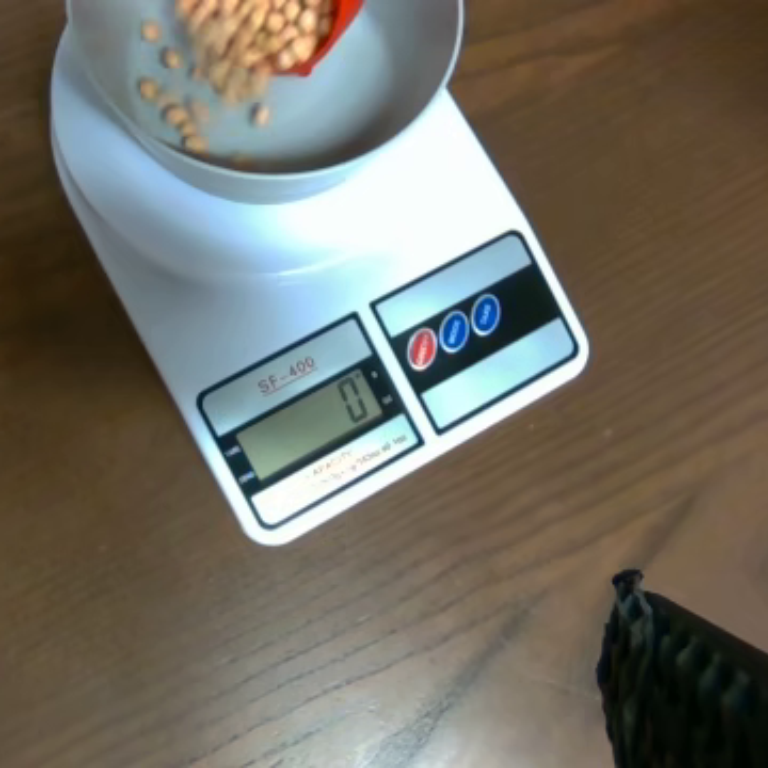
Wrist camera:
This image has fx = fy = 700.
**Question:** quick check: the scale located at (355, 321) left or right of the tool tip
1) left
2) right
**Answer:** 2) right

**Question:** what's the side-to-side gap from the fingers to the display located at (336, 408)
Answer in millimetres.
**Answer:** Right: 20 mm.

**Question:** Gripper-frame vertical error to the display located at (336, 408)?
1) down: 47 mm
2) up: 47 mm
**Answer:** 1) down: 47 mm

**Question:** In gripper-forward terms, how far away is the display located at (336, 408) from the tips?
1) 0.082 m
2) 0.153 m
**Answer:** 2) 0.153 m

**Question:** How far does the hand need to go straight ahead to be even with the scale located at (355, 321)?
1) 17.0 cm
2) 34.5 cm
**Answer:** 1) 17.0 cm

